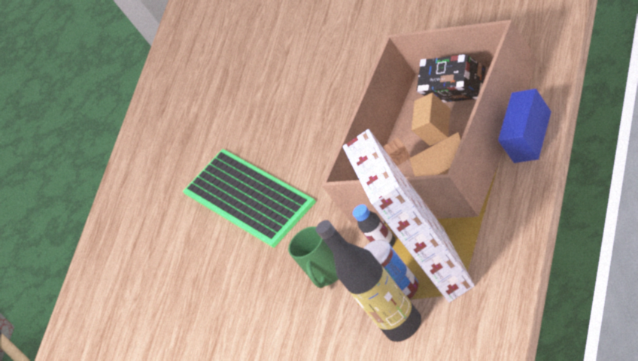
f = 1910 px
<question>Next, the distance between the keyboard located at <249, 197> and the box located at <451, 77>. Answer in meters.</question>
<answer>about 0.52m</answer>
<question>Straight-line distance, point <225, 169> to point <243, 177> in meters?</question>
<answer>about 0.07m</answer>
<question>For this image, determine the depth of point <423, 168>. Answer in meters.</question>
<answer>about 3.74m</answer>
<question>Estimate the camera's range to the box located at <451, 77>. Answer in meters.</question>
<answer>about 3.82m</answer>
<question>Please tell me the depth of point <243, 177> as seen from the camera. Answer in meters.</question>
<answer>about 4.07m</answer>
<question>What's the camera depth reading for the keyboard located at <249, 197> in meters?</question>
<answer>about 4.01m</answer>
